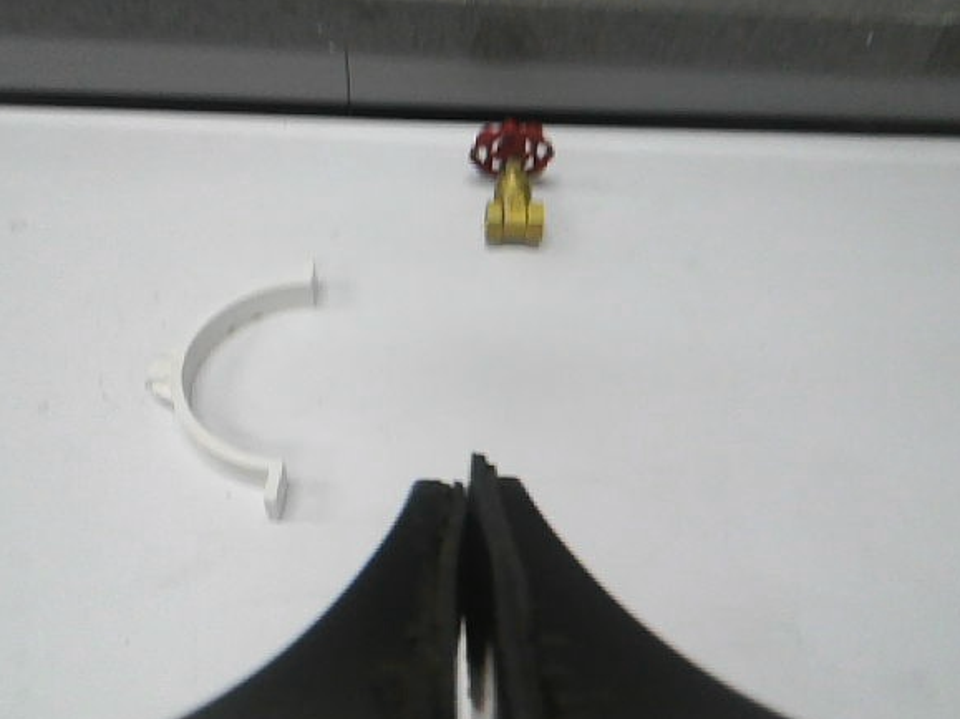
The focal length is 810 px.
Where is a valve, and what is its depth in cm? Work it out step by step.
Position in the image: (513, 151)
Edge pixels: (508, 240), (513, 119)
Apparent span = sqrt((513 - 508)**2 + (240 - 119)**2) = 121 px
Actual span ~ 7.3 cm
Depth = focal length * actual span / apparent span = 810 * 7.3 / 121 = 48.9 cm
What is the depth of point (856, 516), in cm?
37.7
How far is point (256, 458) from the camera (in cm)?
36.6
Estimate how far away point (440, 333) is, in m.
0.438
